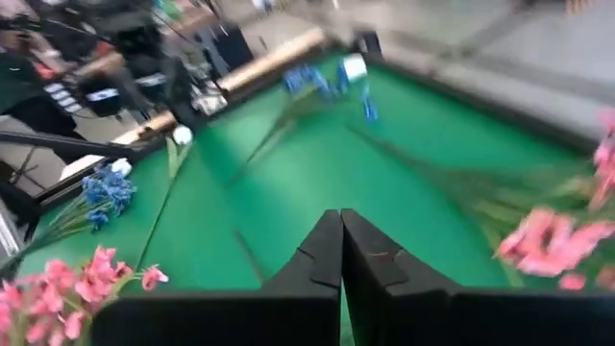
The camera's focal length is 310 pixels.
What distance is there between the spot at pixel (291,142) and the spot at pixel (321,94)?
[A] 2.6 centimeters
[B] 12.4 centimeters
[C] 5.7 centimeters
B
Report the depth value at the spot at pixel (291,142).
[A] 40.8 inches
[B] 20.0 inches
B
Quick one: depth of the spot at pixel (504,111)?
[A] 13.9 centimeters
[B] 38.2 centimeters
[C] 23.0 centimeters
B
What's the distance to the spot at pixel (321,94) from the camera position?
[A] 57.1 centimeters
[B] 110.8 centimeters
A
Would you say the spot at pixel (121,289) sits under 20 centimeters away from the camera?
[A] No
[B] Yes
A
